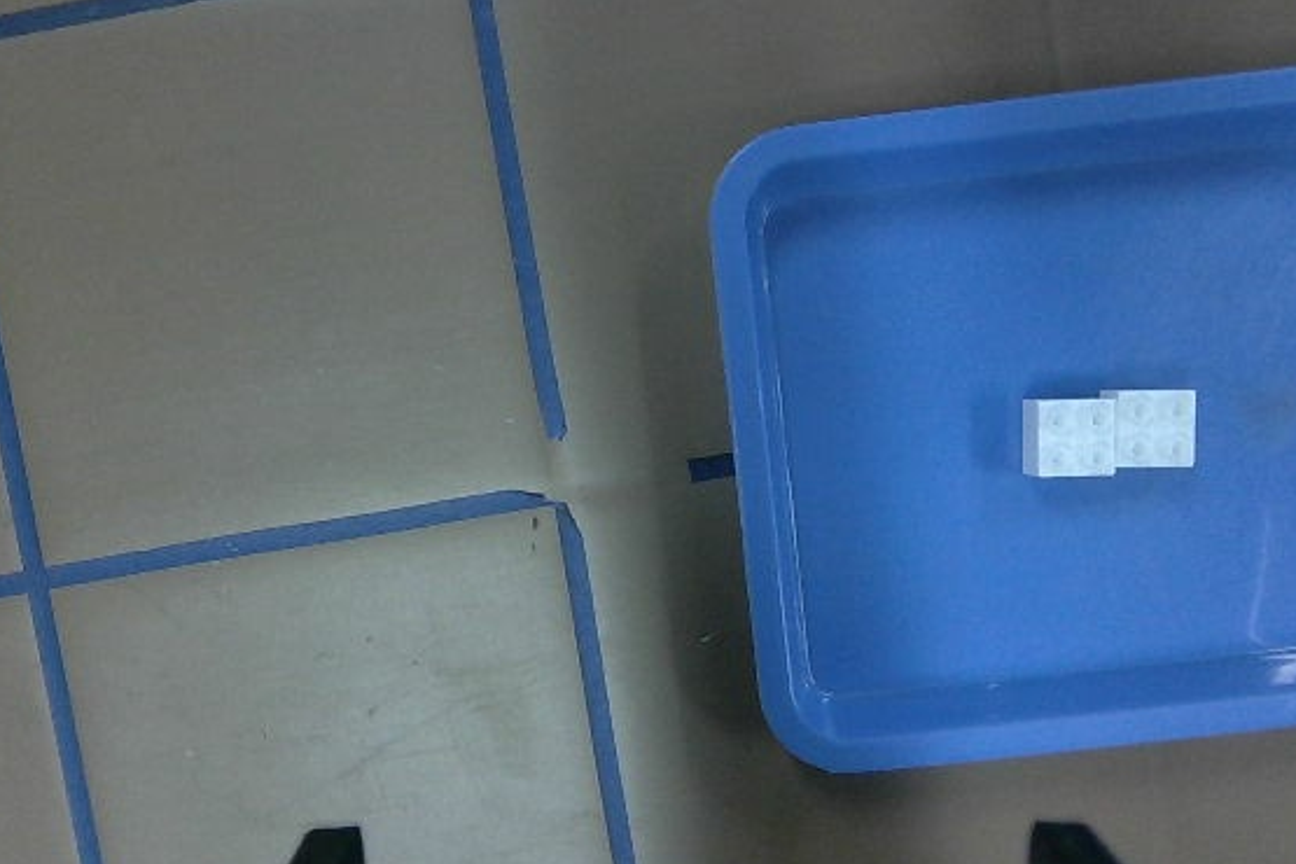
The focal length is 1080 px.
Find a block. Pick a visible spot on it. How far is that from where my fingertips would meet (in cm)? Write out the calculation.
Where the fingertips would meet: at (701, 836), depth ≈ 16.0 cm
Block: at (1065, 433), depth ≈ 44.9 cm
Forward = object depth − fingertip depth = 44.9 − 16.0 = 28.9 cm
Right of the fingertips ≈ 17.3 cm
Down from the fingertips ≈ -6.4 cm
Straight-line distance = √(forward² + right² + down²) = √(28.9² + 17.3² + (-6.4)²) = 34.3 cm
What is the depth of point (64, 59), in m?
0.47
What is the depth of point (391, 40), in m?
0.47
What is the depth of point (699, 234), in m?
0.47
